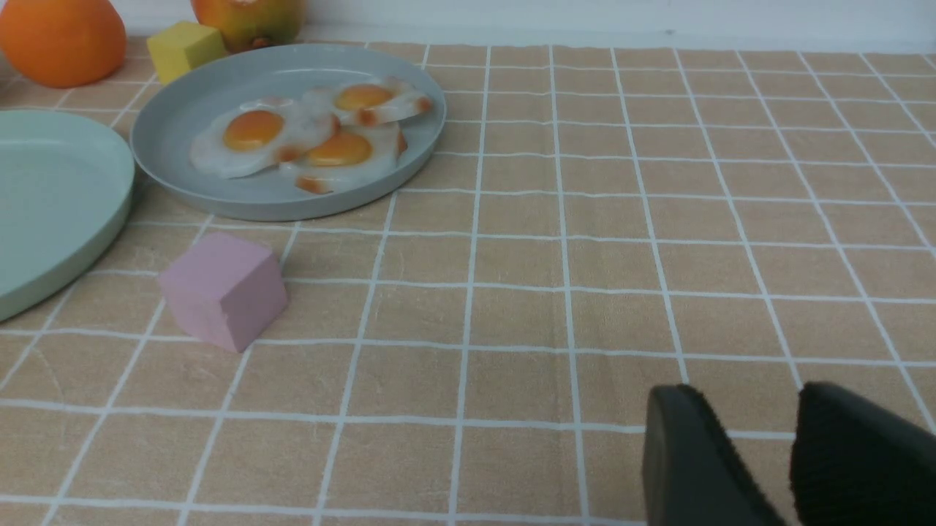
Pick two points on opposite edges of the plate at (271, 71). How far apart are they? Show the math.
True span ~ 18.2 cm
Edge pixels: (133, 151), (445, 114)
Apparent span = sqrt((445 - 133)**2 + (151 - 114)**2) = 314 px
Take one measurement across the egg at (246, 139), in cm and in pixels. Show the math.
True span ~ 8.5 cm
Edge pixels: (190, 159), (326, 111)
Apparent span = sqrt((326 - 190)**2 + (159 - 111)**2) = 144 px
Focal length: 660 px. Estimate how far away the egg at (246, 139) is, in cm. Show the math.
Depth = focal length * true span / apparent span = 660 * 8.5 / 144 = 39.0 cm
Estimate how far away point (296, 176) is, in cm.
38.4
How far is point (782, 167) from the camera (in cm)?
40.0
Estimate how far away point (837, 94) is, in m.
0.466
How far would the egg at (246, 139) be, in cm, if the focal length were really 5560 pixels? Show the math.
Depth = focal length * true span / apparent span = 5560 * 8.5 / 144 = 328.2 cm
